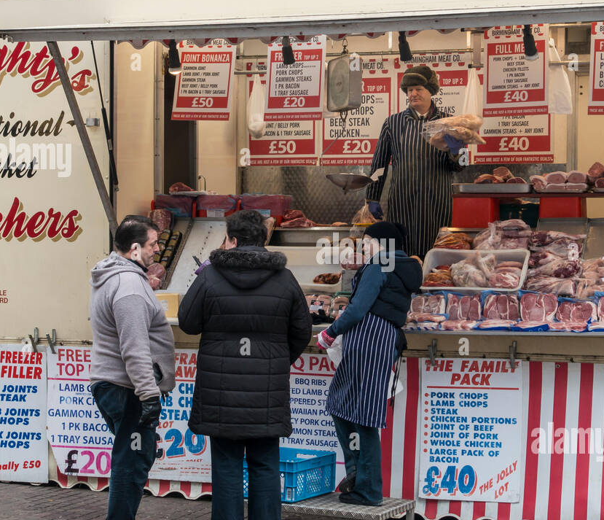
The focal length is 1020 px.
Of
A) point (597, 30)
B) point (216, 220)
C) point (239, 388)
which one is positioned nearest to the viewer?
point (239, 388)

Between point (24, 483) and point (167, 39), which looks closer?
point (167, 39)

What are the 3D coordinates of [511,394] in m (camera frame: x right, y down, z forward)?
(1.45, 0.92, 6.92)

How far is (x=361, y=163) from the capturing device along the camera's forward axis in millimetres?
10239

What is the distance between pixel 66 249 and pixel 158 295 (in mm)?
921

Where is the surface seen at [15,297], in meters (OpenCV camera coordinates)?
(-2.29, 0.30, 8.27)

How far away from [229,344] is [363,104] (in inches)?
189

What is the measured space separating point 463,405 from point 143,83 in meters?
3.83

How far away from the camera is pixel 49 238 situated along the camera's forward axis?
323 inches

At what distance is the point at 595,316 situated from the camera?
6.72 metres

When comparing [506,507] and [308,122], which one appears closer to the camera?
[506,507]

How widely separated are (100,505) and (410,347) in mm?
2593

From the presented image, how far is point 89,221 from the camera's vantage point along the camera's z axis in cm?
813

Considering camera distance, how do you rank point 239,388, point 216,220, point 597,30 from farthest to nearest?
point 216,220 → point 597,30 → point 239,388

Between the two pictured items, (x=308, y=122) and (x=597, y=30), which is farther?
(x=308, y=122)

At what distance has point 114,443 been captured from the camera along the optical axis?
20.6ft

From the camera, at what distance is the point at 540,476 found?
684cm

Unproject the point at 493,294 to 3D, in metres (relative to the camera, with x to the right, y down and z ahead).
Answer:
(1.33, 0.24, 7.00)

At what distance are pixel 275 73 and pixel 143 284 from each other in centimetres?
279

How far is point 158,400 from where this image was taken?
5.97 metres

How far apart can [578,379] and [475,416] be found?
75cm

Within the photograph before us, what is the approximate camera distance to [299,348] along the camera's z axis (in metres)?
6.18

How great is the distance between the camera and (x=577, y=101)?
10295 millimetres
